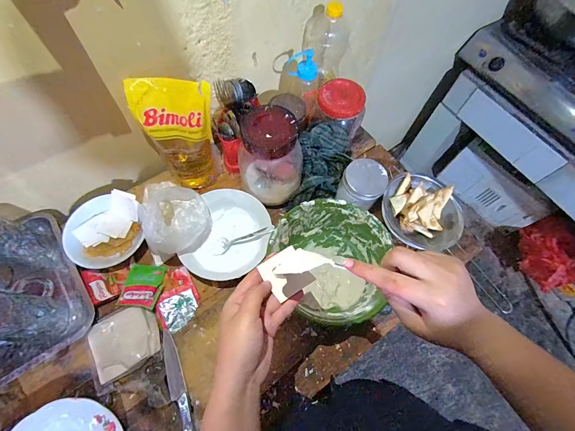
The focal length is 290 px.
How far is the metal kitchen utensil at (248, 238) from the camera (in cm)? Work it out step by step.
Opposite edges: (216, 253), (273, 228)
Physical size ~ 13.1 cm
Size in the image = sqrt((273 - 216)**2 + (253 - 228)**2) = 62 px
Distance from the camera = focal length * physical size / size in the image = 290 * 13.1 / 62 = 61.3 cm
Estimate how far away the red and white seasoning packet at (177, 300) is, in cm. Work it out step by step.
Opposite edges: (187, 270), (168, 331)
Physical size ~ 12.6 cm
Size in the image = sqrt((187 - 168)**2 + (331 - 270)**2) = 64 px
Distance from the camera = focal length * physical size / size in the image = 290 * 12.6 / 64 = 57.1 cm
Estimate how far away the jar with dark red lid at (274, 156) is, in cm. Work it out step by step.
Opposite edges: (270, 105), (270, 206)
Physical size ~ 21.1 cm
Size in the image = 206 - 105 = 101 px
Distance from the camera = focal length * physical size / size in the image = 290 * 21.1 / 101 = 60.6 cm
